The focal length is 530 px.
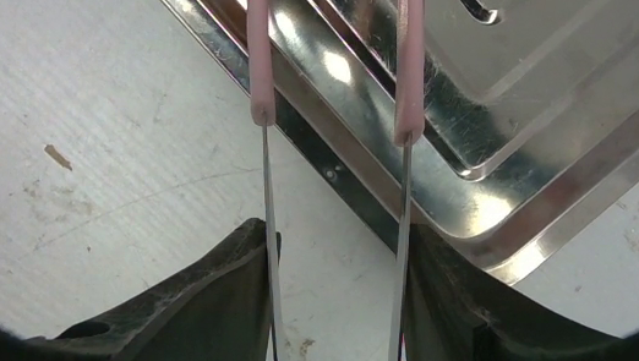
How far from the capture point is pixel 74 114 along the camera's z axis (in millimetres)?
204

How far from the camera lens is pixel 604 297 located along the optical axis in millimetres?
234

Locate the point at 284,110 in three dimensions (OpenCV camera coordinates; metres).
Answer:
(-0.013, -0.027, 0.205)

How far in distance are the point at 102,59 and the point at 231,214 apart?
0.250ft

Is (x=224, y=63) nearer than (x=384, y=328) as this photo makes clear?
Yes

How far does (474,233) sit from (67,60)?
0.174 metres

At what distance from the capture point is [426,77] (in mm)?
207

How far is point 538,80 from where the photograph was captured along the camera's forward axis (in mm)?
209

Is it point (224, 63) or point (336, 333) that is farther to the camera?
point (336, 333)

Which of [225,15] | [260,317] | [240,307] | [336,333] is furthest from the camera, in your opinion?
[336,333]

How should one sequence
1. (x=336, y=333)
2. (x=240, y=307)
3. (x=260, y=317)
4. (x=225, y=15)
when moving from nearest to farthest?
(x=240, y=307), (x=260, y=317), (x=225, y=15), (x=336, y=333)

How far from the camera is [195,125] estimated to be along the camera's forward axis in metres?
0.207

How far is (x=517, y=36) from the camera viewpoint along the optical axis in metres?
0.205

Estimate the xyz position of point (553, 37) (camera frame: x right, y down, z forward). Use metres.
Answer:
(0.094, -0.057, 0.206)

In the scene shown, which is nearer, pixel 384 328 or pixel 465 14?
pixel 465 14

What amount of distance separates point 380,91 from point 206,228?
0.088 metres

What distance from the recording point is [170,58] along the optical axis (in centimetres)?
20.1

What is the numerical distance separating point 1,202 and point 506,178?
20.1 cm

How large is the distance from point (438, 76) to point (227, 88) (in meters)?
0.083

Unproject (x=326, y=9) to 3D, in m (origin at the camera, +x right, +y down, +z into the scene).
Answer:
(0.003, -0.065, 0.199)

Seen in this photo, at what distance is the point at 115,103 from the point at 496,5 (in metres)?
0.151

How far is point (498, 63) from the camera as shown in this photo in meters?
0.207

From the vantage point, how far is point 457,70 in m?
0.207
